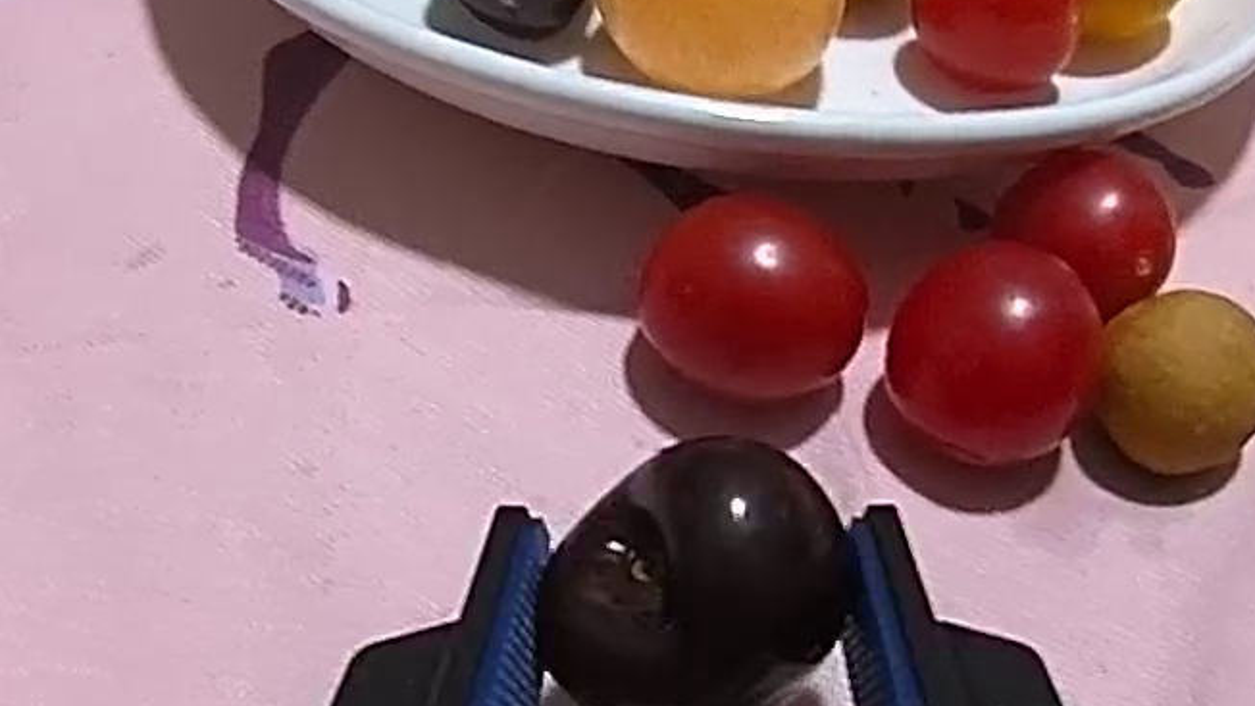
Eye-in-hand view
how wide the dark plum near (703, 587) is? Use centimetres. Format: JSON
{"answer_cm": 3.2}

